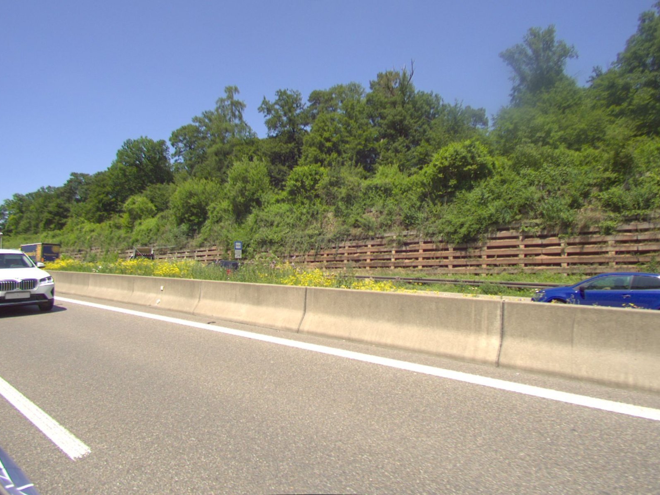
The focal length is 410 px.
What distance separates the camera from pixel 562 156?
27.0 meters

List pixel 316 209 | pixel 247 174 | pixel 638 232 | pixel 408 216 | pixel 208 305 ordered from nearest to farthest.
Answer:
pixel 208 305 → pixel 638 232 → pixel 408 216 → pixel 316 209 → pixel 247 174

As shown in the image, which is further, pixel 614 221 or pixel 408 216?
pixel 408 216

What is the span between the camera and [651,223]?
75.9 feet

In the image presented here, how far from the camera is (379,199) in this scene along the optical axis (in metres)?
35.8

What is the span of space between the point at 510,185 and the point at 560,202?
3.45 metres

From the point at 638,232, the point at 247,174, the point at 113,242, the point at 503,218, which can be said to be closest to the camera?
the point at 638,232

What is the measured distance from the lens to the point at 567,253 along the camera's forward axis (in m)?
25.5

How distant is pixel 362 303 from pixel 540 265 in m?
23.5

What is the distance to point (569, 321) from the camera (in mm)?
4861

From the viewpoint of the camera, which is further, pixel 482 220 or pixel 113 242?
pixel 113 242

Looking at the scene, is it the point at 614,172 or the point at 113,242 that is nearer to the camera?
the point at 614,172

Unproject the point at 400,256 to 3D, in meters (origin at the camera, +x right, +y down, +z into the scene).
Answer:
(5.55, 0.70, 32.60)

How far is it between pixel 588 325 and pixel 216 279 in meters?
7.91

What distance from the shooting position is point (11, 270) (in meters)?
11.8

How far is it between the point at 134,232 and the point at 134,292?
56.9 meters

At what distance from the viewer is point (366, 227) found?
3520 cm

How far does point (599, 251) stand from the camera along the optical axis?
24683 millimetres

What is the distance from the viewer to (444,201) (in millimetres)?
31508

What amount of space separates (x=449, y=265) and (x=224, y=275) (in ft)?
75.4

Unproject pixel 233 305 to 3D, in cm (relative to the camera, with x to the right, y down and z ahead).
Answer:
(-210, 121, 886)

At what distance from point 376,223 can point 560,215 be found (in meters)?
13.8

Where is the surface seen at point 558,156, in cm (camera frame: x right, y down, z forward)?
(1495, -579, 2737)
